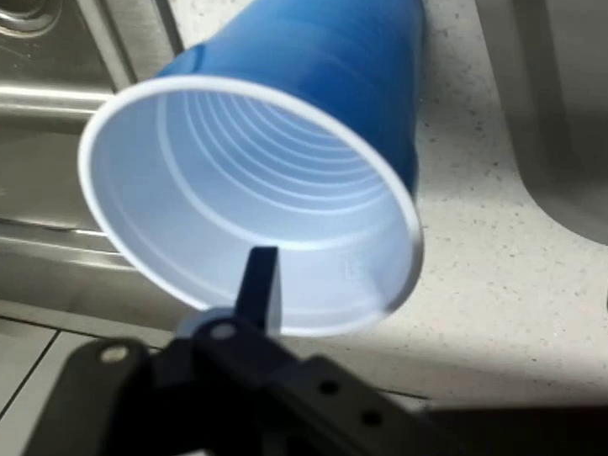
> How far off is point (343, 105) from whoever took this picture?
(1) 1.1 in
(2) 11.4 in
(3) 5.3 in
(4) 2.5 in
(3) 5.3 in
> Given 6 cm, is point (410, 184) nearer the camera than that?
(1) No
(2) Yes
(1) No
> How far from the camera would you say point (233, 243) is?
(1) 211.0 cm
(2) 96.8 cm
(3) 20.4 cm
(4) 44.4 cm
(3) 20.4 cm
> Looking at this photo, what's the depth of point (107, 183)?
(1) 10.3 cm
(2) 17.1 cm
(2) 17.1 cm
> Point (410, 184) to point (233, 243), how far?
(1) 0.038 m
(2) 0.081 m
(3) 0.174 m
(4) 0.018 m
(2) 0.081 m
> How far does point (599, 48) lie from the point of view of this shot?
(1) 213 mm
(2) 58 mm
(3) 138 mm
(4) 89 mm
(1) 213 mm
